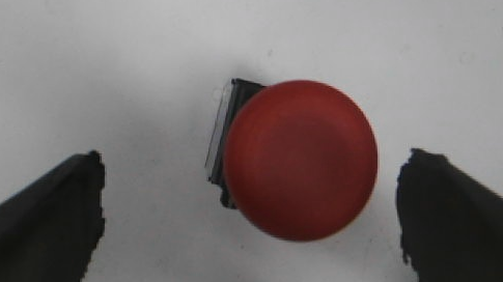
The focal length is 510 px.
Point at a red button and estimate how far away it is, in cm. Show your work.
Pixel: (301, 159)
Opposite edges: (277, 237), (308, 81)
Size in pixels = √((308 − 277)² + (237 − 81)²) = 159 px
Real size ≈ 3.9 cm
Depth = focal length × real size ÷ size in pixels = 510 × 3.9 ÷ 159 = 12.5 cm
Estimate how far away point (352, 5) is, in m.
0.209
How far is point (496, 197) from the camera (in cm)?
9.0
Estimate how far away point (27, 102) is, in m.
0.184
